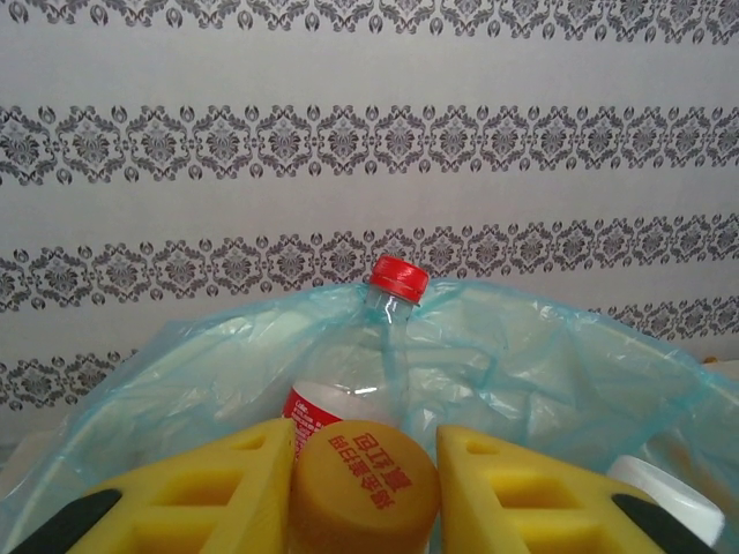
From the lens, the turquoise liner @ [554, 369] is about 9 inches away.
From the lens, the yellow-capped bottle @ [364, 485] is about 3 inches away.
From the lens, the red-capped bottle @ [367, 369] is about 10 inches away.
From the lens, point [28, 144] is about 16 inches away.
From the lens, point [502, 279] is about 23 inches away.
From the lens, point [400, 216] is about 20 inches away.
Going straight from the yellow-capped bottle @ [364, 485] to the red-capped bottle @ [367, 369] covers 7 inches.
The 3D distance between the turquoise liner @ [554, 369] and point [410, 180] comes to 12 inches.
